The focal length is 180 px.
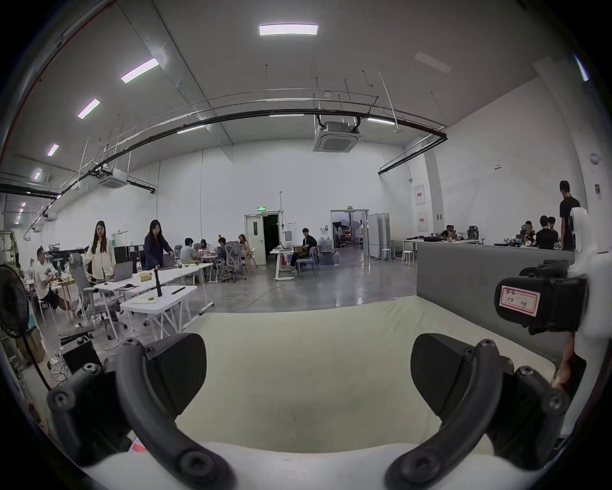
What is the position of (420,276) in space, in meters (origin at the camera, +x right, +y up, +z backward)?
(1.040, -0.277, -1.428)

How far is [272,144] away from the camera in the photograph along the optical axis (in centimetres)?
690.3

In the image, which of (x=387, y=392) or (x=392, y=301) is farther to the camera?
(x=392, y=301)

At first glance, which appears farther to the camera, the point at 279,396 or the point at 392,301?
the point at 392,301

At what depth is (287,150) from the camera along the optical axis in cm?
698.5

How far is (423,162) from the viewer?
20.986 ft

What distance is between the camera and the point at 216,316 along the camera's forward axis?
134.2 centimetres

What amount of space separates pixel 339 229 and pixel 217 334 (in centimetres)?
740.3

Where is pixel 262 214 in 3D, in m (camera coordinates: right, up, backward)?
(-1.769, 1.230, -7.062)

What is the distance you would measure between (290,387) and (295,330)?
1.727 ft

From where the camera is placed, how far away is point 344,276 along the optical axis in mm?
4690

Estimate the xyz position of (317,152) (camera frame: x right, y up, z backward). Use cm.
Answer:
(46.6, 395.8, -711.8)

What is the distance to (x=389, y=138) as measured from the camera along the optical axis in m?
6.704

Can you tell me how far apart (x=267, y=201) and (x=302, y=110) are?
172.47 inches

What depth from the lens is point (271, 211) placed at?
23.146ft

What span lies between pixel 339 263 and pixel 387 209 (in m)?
3.500

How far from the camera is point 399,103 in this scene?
13.553 feet

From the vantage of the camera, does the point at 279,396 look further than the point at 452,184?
No

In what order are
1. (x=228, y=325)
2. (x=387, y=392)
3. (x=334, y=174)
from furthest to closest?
1. (x=334, y=174)
2. (x=228, y=325)
3. (x=387, y=392)

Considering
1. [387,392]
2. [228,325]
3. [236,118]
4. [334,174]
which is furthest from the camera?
[334,174]

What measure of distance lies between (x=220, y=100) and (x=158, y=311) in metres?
5.725

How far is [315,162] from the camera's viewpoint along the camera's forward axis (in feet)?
23.405

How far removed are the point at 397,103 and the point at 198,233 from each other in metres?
8.841
